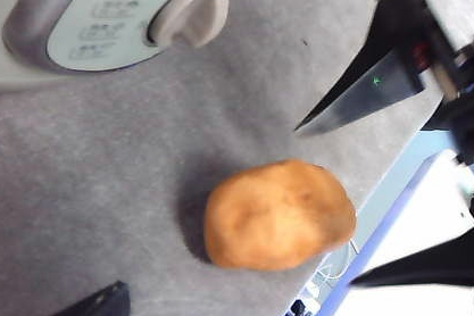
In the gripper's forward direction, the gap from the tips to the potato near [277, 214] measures 124 millimeters.
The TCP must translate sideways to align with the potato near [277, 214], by 13 millimeters to the left.
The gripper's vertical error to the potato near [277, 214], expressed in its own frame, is 30 millimeters down.
